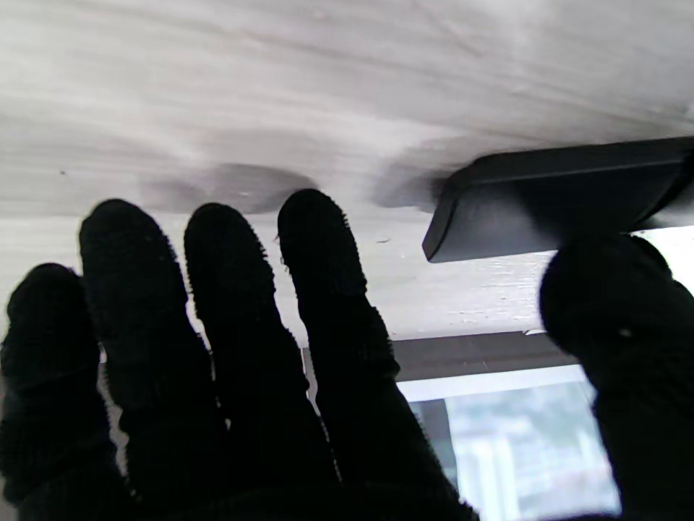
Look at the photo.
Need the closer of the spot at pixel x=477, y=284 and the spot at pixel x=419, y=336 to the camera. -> The spot at pixel x=477, y=284 is closest.
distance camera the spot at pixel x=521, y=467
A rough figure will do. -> Its depth is about 23 inches.
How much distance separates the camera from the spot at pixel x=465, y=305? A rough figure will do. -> I'd say 12 inches.
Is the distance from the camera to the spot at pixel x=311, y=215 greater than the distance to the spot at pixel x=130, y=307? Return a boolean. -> true
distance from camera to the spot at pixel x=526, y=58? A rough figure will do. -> Somewhere near 3 inches.
